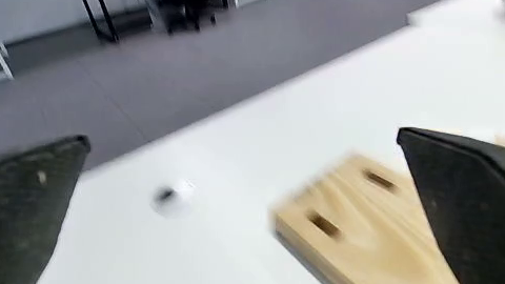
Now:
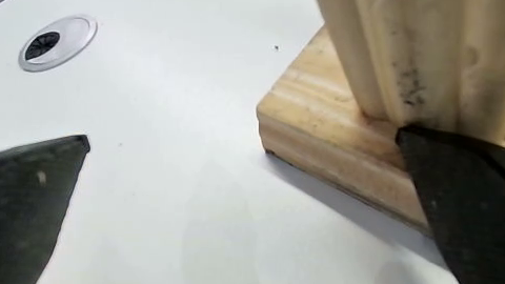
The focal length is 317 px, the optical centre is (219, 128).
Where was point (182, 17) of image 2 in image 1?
[236, 186]
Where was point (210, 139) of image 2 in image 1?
[237, 277]
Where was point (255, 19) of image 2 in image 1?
[278, 202]
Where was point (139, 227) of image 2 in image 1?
out of view
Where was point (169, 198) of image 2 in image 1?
out of view
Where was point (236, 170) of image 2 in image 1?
out of view
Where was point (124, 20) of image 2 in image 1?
[201, 177]
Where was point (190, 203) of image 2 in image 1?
out of view
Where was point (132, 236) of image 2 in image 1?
out of view
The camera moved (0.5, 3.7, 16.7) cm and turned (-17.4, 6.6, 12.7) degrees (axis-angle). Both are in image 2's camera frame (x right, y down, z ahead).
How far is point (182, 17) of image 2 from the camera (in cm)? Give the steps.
Match in image 1: (236, 186)
Lens distortion: small
Without the rotation = (236, 186) rotated by (17.4, -6.6, -12.7) degrees = (201, 89)
Parallax in y = 89 - 17 = 72 px
Pixels from centre = 89 - 128 = -39 px
Depth = (focal length · move down - pixels from centre · move ahead) / parallax = (317 · 3.7 - (-39) · 16.7) / 72 = (1172.9 - (-651.3)) / 72 = 1824.2 / 72 = 25.3 cm
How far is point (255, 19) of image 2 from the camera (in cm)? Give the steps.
Match in image 1: (278, 202)
Lens distortion: small
Without the rotation = (278, 202) rotated by (17.4, -6.6, -12.7) degrees = (244, 94)
Parallax in y = 94 - 19 = 75 px
Pixels from centre = 94 - 128 = -34 px
Depth = (focal length · move down - pixels from centre · move ahead) / parallax = (317 · 3.7 - (-34) · 16.7) / 75 = (1172.9 - (-567.8)) / 75 = 1740.7 / 75 = 23.2 cm
